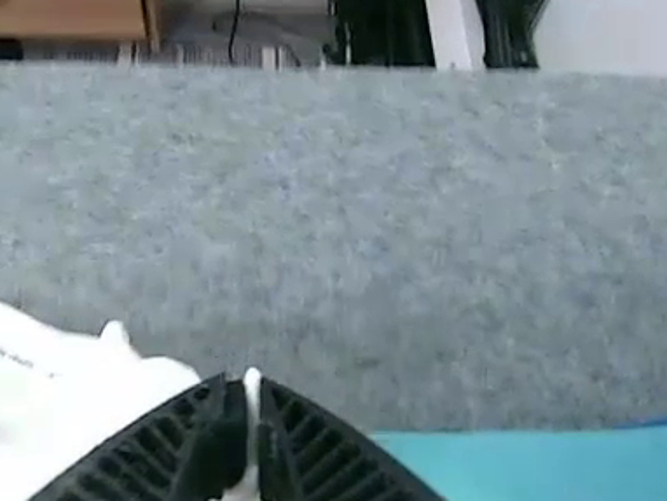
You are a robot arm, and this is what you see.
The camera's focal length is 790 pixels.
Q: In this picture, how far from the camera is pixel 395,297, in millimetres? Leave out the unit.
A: 361
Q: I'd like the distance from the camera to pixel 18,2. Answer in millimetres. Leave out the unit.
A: 1121
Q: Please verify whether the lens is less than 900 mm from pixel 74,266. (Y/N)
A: Y
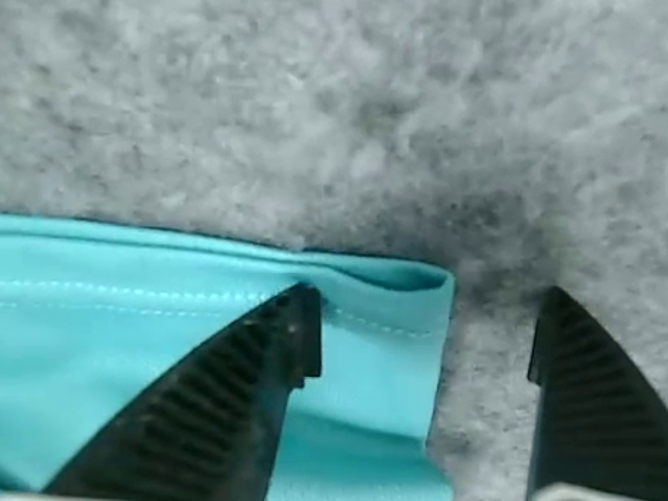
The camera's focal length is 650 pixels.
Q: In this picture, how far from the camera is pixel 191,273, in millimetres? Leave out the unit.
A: 135
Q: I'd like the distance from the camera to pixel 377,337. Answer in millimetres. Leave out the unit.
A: 140
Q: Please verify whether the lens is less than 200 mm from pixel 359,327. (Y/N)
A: Y
